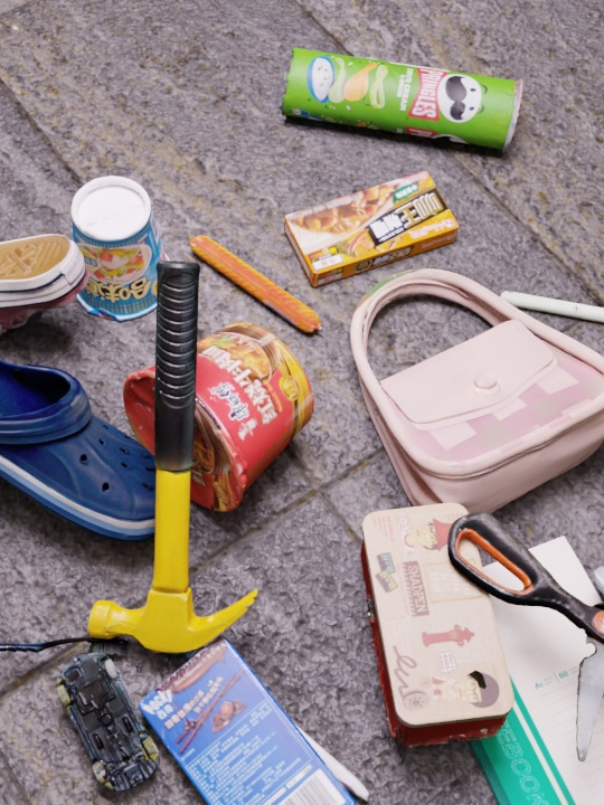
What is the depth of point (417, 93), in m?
1.01
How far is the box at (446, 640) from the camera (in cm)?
78.4
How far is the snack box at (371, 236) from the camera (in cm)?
99.5
